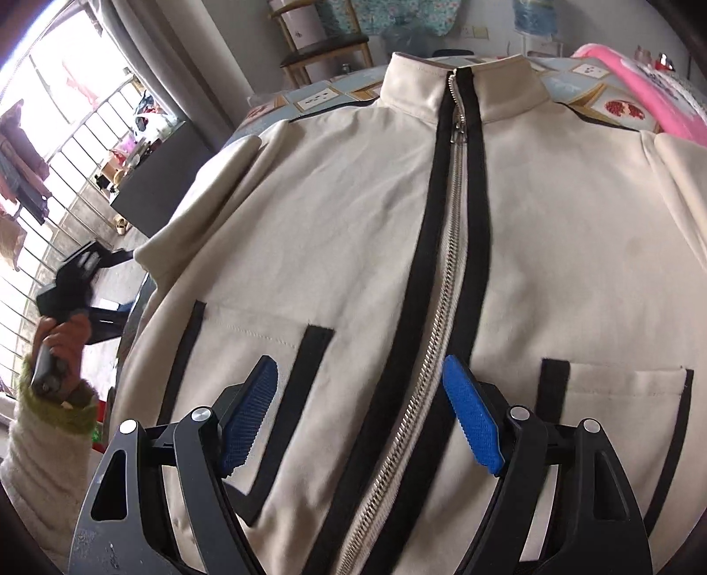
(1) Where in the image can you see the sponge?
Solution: This photo doesn't show any sponge.
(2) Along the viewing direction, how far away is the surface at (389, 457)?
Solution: That's 9.6cm.
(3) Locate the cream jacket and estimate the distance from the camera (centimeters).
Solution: (354, 230), 15.3cm
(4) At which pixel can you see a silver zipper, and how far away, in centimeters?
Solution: (447, 283), 12.6cm
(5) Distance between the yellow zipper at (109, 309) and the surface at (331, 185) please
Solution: There isn't a yellow zipper in this view.
